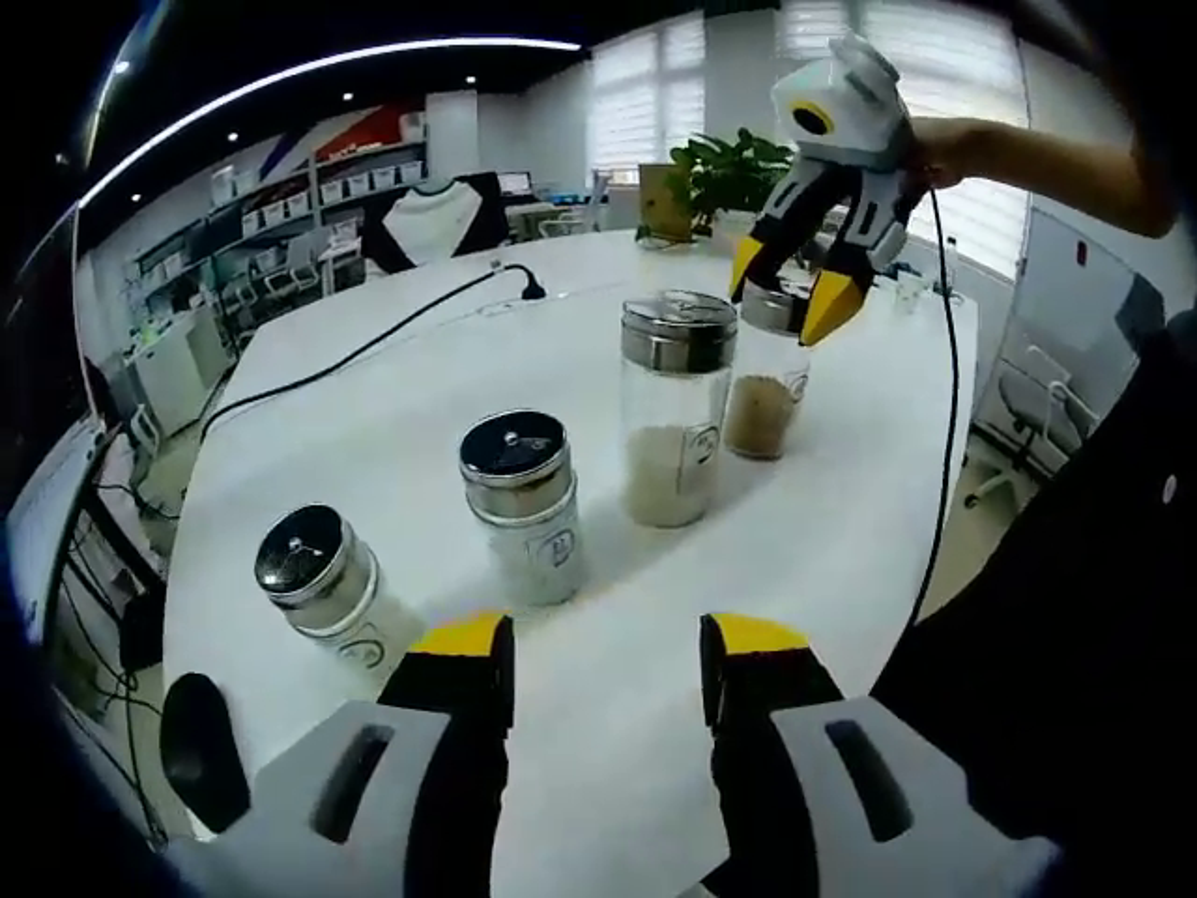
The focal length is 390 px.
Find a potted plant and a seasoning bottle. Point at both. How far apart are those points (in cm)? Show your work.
Potted plant: pixel (724, 182), depth ≈ 78.9 cm
Seasoning bottle: pixel (679, 335), depth ≈ 15.7 cm
Difference across the image ≈ 65.7 cm
Depth difference = 78.9 − 15.7 = 63.2 cm
Straight-line distance = √(difference across the image² + depth difference²) = √(65.7² + 63.2²) = 91.2 cm
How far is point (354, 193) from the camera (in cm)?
307.4
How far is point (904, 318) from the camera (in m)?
0.621
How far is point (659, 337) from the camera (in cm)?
15.9
